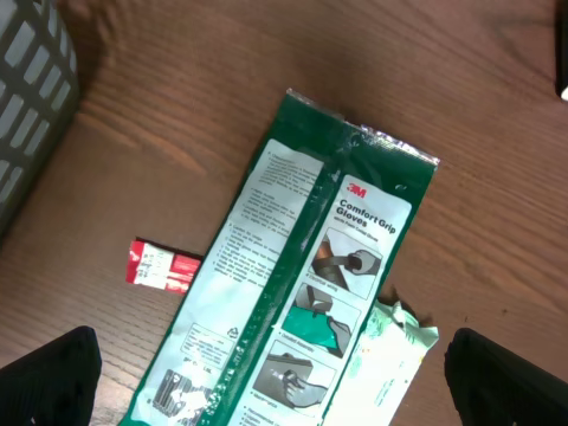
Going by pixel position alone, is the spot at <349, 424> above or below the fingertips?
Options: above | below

below

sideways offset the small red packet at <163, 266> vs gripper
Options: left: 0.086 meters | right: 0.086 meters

left: 0.086 meters

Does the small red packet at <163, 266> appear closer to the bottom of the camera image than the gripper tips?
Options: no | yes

no

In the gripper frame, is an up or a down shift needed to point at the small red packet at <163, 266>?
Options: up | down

down

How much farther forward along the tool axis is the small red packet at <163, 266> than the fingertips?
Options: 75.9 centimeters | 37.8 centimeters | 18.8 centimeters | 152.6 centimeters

18.8 centimeters

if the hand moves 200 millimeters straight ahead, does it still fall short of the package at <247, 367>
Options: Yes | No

No

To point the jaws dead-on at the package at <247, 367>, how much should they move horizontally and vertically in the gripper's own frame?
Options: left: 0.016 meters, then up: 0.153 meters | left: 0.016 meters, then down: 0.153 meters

left: 0.016 meters, then down: 0.153 meters

